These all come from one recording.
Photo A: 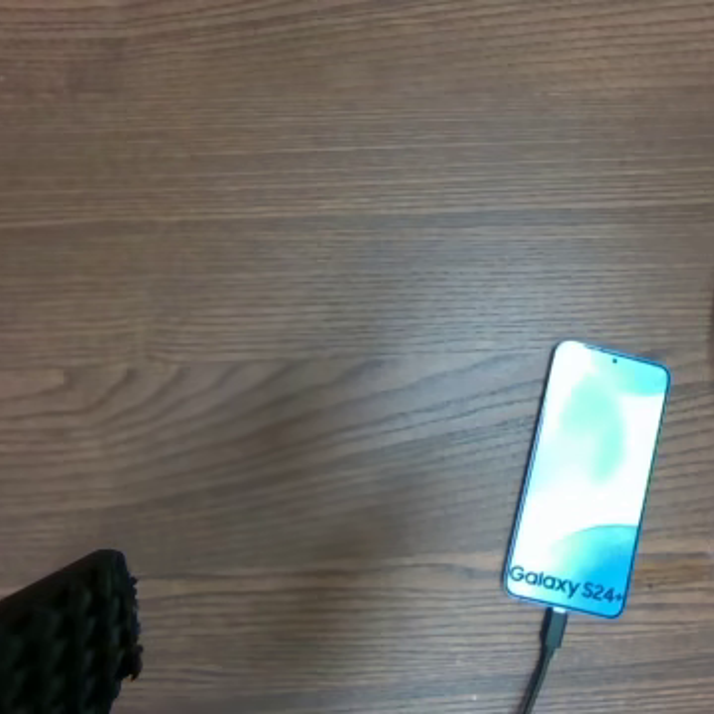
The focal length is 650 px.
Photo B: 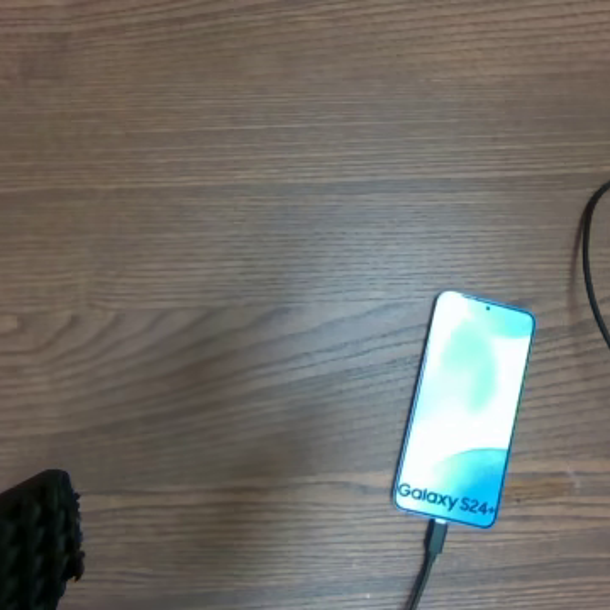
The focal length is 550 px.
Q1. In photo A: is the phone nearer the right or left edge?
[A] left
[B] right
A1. B

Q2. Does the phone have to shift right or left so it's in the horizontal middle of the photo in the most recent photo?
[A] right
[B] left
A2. B

